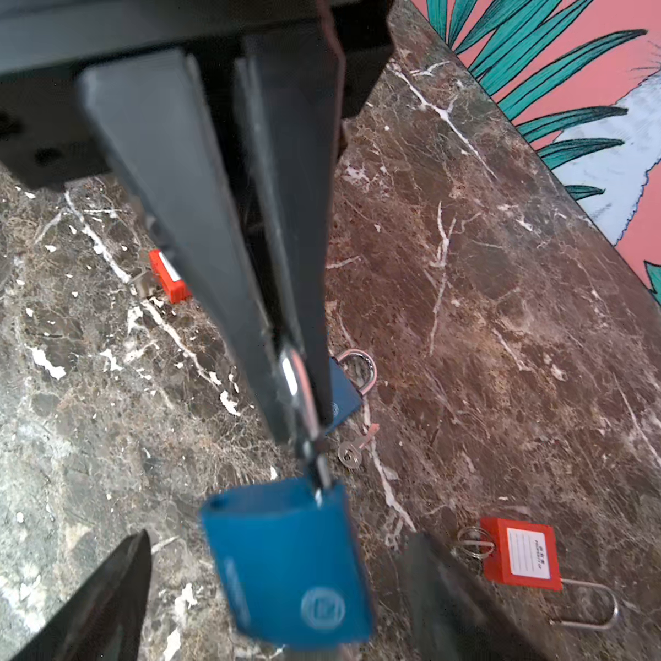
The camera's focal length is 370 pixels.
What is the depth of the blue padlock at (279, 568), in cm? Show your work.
Real size ≈ 3.5 cm
Opposite edges: (221, 581), (359, 551)
Apparent size = √((359 - 221)² + (581 - 551)²) = 141 px
Distance = focal length · real size / apparent size = 370 · 3.5 / 141 = 9.2 cm
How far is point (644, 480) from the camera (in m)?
0.320
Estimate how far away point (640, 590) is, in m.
0.285
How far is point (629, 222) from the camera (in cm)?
43.2
